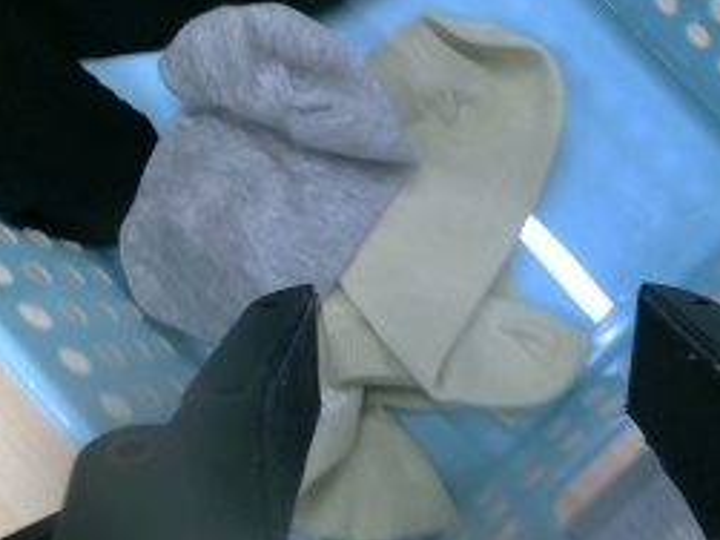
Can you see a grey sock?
yes
